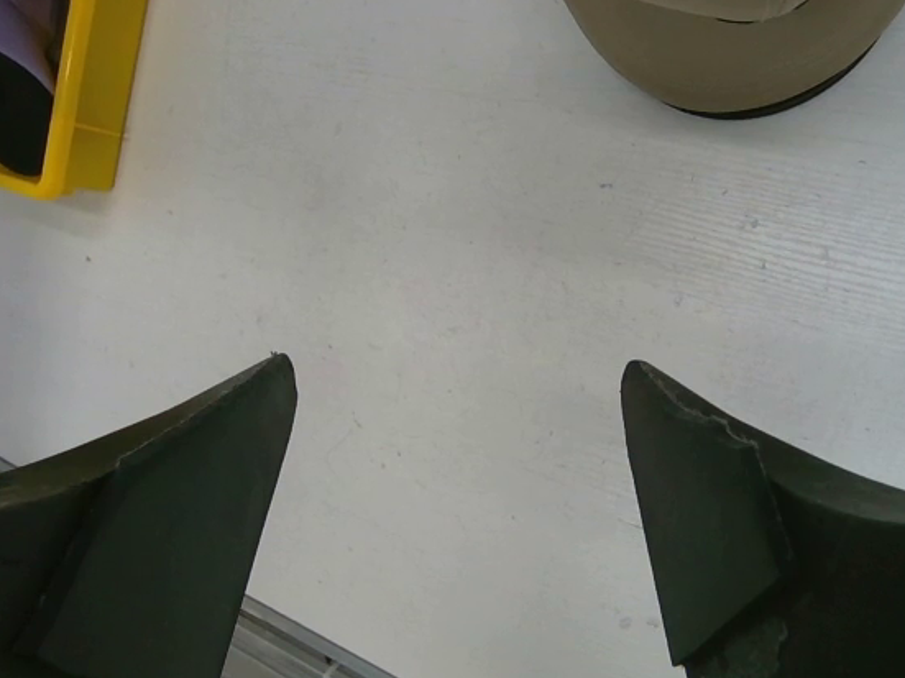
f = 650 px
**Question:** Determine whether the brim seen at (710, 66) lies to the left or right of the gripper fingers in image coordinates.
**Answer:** right

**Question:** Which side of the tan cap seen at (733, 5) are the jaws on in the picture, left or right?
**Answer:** left

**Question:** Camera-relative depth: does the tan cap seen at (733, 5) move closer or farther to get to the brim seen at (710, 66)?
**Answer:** farther

